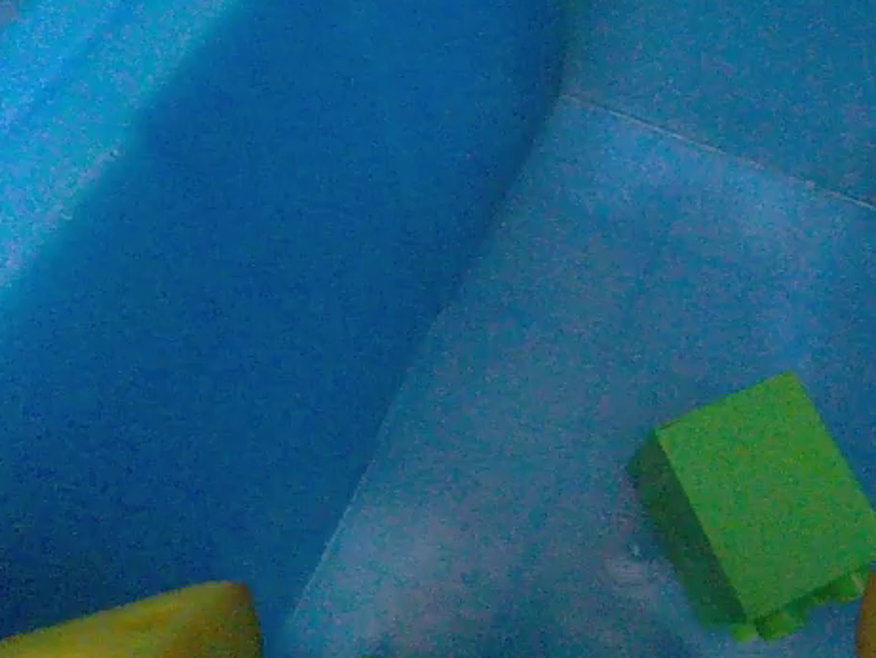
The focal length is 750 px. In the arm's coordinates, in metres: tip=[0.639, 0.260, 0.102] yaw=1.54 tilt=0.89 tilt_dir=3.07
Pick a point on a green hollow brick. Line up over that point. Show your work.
Green hollow brick: at (770, 527)
Spot straight below the gripper: (531, 638)
Error right in the picture ≈ 0.043 m
Error up in the picture ≈ 0.017 m
Picture right, in the arm's axes = (cos(yaw), sin(yaw)) = (cos(1.54), sin(1.54)) = (0.031, 1.000)
Picture up, in the arm's axes = (-sin(yaw), cos(yaw)) = (-1.000, 0.031)
Move = error right · picture right + error up · picture up = 0.043 · (0.031, 1.000) + 0.017 · (-1.000, 0.031) = (-0.016, 0.044) m
Target = tip + move = (0.639, 0.260) + (-0.016, 0.044) = (0.623, 0.304) m
Distance to move = √((-0.016)² + 0.044²) = 0.047 m
Lined up already (within 0.02 m)? 0.047 ≥ 0.02, so no
